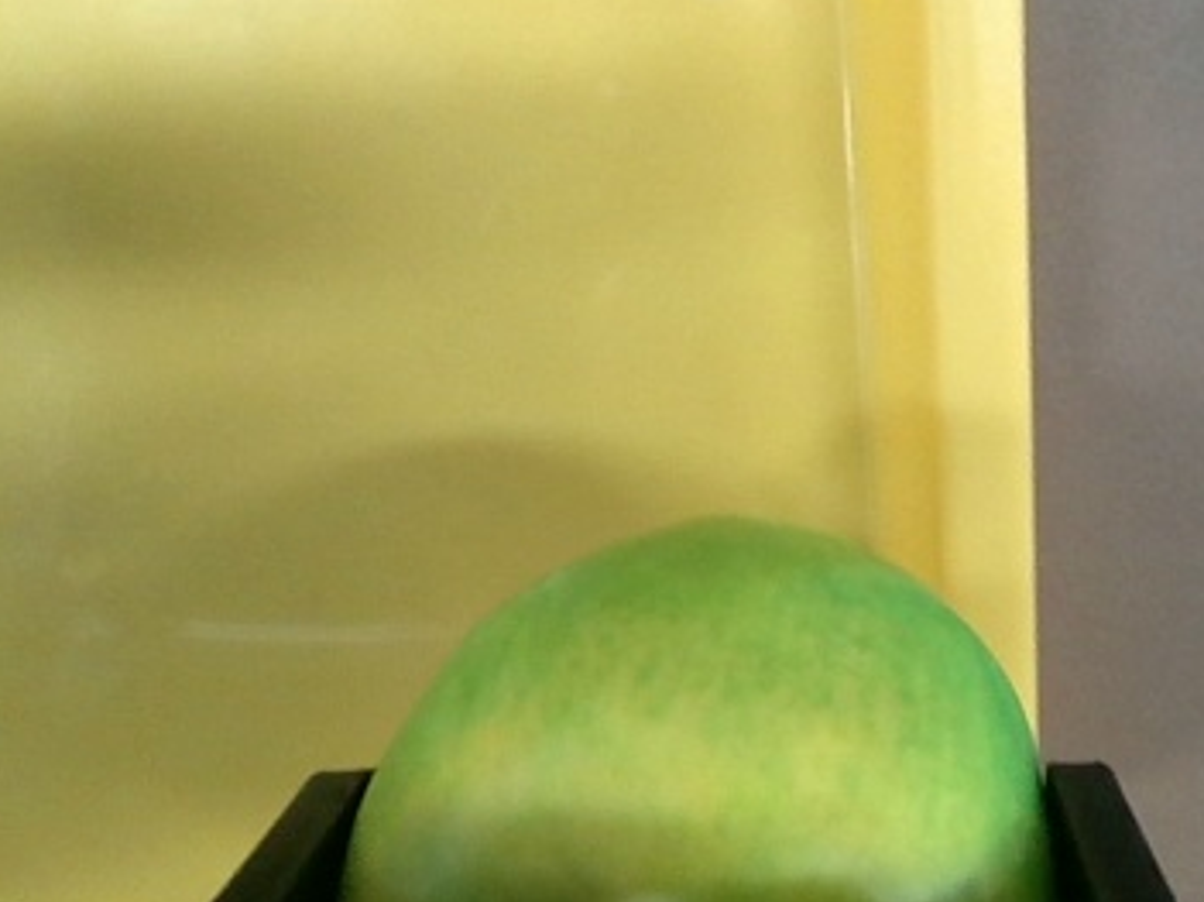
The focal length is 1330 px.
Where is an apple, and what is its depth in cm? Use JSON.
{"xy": [698, 869], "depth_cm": 12.2}
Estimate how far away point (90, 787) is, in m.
0.248
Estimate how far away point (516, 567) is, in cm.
23.6
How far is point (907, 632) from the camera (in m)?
0.147
